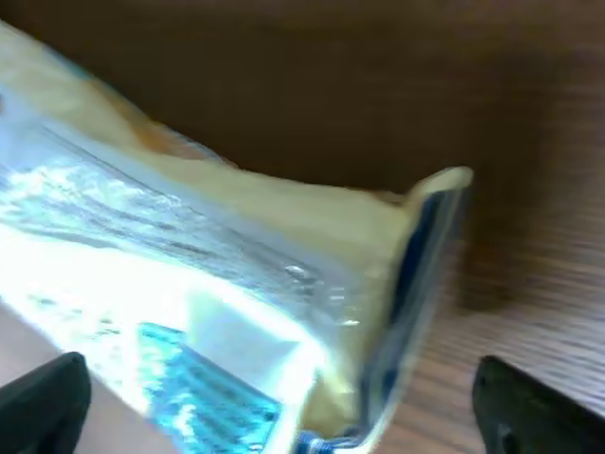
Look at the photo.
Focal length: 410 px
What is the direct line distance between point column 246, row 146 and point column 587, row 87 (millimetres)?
~90 mm
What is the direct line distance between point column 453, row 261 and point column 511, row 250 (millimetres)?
~14 mm
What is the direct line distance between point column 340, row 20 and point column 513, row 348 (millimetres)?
~100 mm
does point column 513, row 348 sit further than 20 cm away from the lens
no
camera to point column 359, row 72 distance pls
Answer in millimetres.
~112 mm
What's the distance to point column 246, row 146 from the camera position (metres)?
~0.133 m
